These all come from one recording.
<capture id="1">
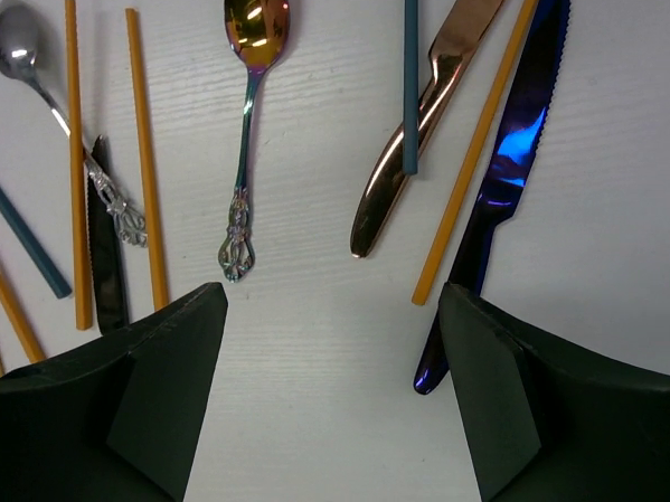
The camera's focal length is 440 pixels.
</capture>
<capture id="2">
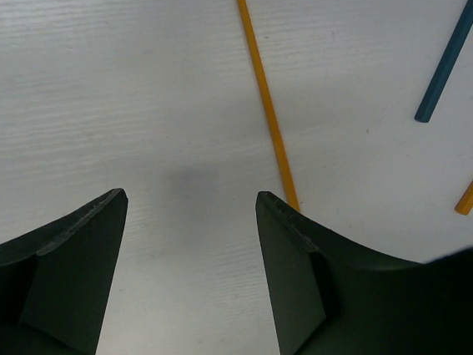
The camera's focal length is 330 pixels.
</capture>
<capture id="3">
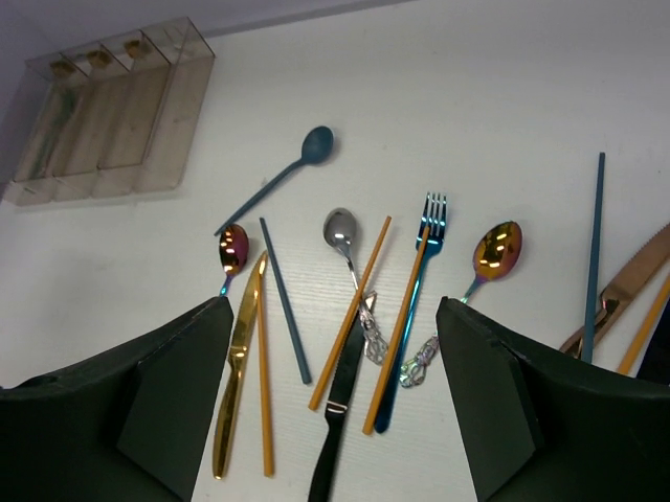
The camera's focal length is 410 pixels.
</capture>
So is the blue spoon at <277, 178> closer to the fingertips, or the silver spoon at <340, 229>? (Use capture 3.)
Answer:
silver spoon
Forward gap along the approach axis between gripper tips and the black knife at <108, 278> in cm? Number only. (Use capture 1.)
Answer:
6.5
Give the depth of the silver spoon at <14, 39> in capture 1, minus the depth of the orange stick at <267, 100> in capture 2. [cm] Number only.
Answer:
4.6
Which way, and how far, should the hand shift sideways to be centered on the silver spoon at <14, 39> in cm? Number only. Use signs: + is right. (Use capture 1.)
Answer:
-17.6
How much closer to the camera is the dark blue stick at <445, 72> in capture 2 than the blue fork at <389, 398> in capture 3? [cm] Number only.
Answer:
13.9
